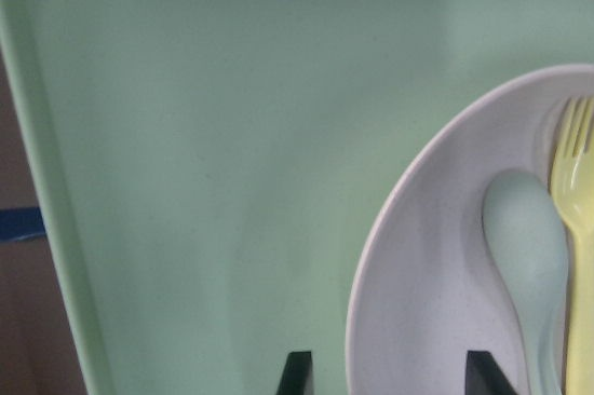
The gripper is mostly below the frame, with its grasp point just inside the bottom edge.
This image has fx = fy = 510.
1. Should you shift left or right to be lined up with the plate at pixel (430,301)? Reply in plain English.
I'm going with right.
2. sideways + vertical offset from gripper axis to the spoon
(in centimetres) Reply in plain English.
5.3 centimeters to the right and 4.3 centimeters up should do it.
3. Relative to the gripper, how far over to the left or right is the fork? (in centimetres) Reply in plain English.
Close to 7.9 centimeters to the right.
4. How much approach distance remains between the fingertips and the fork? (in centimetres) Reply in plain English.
6.8 centimeters more.
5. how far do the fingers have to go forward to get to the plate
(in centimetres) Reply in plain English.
4.5 centimeters.
